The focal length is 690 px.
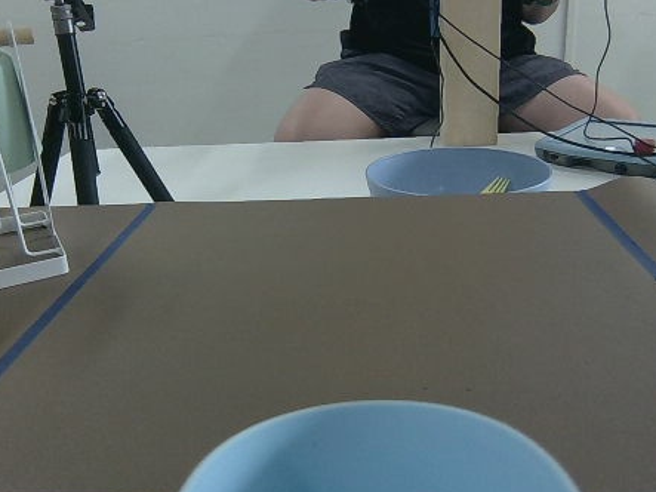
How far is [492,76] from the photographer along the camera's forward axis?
1.148 m

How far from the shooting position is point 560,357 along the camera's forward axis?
36.5 cm

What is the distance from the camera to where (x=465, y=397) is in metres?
0.335

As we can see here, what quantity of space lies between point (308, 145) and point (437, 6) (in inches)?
12.95

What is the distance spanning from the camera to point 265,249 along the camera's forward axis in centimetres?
52.8

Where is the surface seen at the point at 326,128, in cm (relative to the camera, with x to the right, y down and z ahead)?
(-0.3, -23.0, 133.8)

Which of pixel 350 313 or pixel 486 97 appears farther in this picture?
pixel 486 97

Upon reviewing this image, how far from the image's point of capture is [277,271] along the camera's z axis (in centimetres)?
48.5

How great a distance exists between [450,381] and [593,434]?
7.2cm

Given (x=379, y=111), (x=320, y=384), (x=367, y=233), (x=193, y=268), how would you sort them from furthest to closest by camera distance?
(x=379, y=111)
(x=367, y=233)
(x=193, y=268)
(x=320, y=384)

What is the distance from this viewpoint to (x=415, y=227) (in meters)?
0.557

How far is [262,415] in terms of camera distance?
33.0 cm

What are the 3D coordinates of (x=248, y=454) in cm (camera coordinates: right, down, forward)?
(-2.2, 5.6, 18.7)

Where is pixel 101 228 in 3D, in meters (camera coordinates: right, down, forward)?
(-0.194, -0.015, 0.589)

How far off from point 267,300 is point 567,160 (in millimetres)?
725

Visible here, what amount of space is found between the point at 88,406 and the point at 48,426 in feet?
0.067

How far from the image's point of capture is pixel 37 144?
52.5 cm

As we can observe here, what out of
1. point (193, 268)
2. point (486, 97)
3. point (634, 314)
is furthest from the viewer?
point (486, 97)

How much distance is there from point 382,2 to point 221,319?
3.835 ft

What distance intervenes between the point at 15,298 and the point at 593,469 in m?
0.372

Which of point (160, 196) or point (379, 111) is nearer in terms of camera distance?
point (160, 196)

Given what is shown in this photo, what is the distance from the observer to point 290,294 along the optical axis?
45.1 cm

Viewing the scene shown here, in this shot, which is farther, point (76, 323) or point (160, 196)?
point (160, 196)
